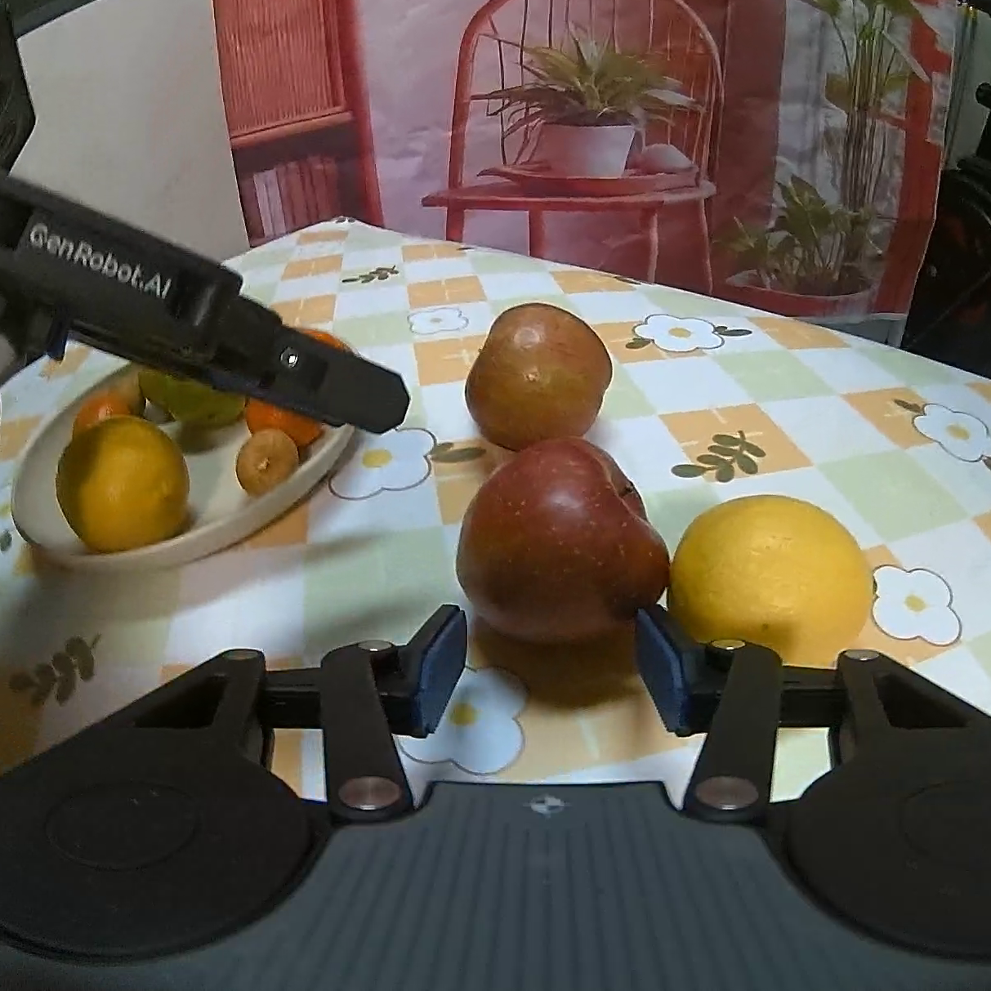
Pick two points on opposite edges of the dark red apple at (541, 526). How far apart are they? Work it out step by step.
Physical span ≈ 4.8 cm
Endpoints: (506, 462), (603, 636)
Apparent span = sqrt((603 - 506)^2 + (636 - 462)^2) = 199 px
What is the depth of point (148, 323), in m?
0.10
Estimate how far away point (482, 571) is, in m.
0.14
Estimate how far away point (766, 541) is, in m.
0.15
